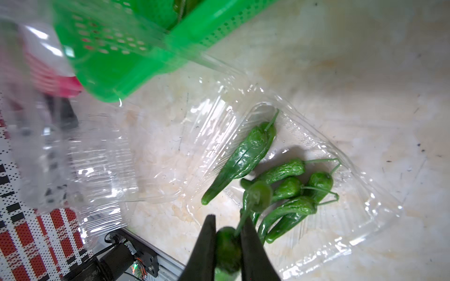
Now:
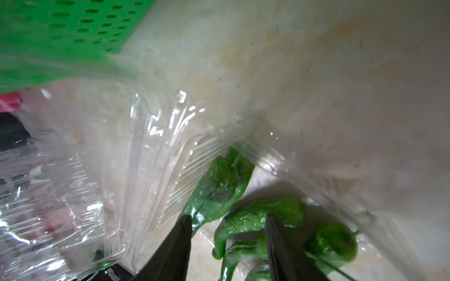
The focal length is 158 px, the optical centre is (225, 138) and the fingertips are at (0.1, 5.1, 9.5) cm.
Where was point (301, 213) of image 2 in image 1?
[302, 166]
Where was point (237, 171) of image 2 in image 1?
[266, 134]
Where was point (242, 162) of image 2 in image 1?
[270, 129]
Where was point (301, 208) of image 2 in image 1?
[303, 163]
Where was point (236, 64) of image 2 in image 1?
[267, 75]
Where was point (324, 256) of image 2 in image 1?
[315, 188]
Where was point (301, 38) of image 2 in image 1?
[306, 65]
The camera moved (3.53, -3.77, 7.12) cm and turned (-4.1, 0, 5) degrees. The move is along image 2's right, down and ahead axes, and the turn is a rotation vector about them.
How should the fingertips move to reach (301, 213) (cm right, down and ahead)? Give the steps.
Same point in image 1: (302, 166)
Lens distortion: small
With the camera's turn undone = (302, 166) rotated by (4.1, 0, -5) degrees = (303, 148)
Parallax in y = 148 - 213 = -65 px
Pixels from centre = 148 - 138 = 10 px
Depth = (focal length · move down - pixels from centre · move ahead) / parallax = (158 · (-3.77) - 10 · 7.12) / (-65) = (-595.66 - 71.2) / (-65) = -666.86 / (-65) = 10.3 cm
Right of the camera ≈ 4.9 cm
Down from the camera ≈ 4.6 cm
Offset = (right, down, depth) - fingertips = (4.9, 4.6, 10.3) - (0.1, 5.1, 9.5) = (4.8, -0.5, 0.8) cm
Would closing now pinch that exact spot? maybe
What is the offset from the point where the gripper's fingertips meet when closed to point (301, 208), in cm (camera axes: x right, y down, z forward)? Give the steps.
Same point in image 1: (303, 163)
Lens distortion: small
With the camera's turn undone = (303, 163) rotated by (4.1, 0, -5) degrees = (304, 145)
Parallax in y = 145 - 208 = -63 px
Pixels from centre = 145 - 138 = 7 px
Depth = (focal length · move down - pixels from centre · move ahead) / parallax = (158 · (-3.77) - 7 · 7.12) / (-63) = (-595.66 - 49.84) / (-63) = -645.5 / (-63) = 10.2 cm
Right of the camera ≈ 5.0 cm
Down from the camera ≈ 4.2 cm
Offset = (right, down, depth) - fingertips = (5.0, 4.2, 10.2) - (0.1, 5.1, 9.5) = (4.9, -0.9, 0.7) cm
Would closing now pinch that exact spot? maybe
